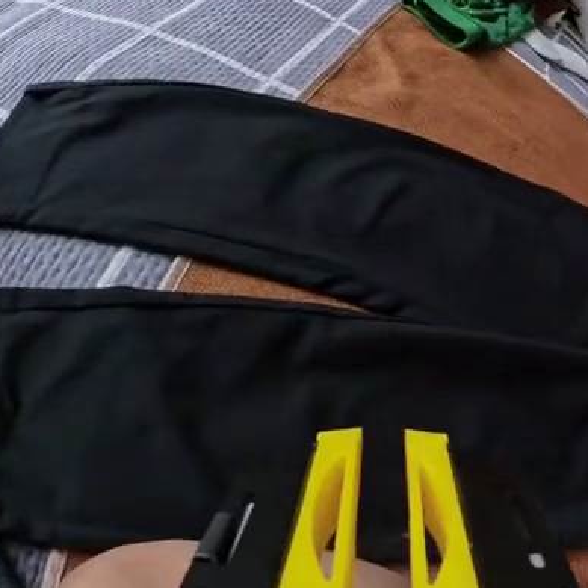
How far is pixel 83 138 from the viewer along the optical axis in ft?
1.554

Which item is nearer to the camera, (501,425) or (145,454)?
(145,454)

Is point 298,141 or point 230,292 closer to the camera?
point 230,292

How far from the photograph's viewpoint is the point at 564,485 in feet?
1.425

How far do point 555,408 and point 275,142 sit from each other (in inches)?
19.50

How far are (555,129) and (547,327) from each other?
1.645ft

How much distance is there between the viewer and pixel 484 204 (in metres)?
0.593

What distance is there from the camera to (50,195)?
0.439m

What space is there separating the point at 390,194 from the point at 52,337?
419mm

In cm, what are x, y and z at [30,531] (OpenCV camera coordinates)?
(-24.7, 18.4, 30.6)

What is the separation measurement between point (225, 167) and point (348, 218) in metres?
0.153

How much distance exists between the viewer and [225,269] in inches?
17.99

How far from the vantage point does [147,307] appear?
41.2cm

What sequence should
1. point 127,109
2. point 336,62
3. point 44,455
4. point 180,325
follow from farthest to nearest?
1. point 336,62
2. point 127,109
3. point 180,325
4. point 44,455

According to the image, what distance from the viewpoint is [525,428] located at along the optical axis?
0.460m

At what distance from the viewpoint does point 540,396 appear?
481 millimetres

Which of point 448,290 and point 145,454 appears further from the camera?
point 448,290

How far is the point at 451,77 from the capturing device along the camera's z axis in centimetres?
72.6

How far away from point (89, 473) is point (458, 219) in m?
0.530

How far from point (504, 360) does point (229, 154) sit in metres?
0.409

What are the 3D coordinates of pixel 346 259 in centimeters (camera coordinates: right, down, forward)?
(5.9, -4.1, 49.4)

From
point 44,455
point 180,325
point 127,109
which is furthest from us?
point 127,109

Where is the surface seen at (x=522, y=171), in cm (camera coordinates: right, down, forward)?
(37.9, -23.7, 68.4)
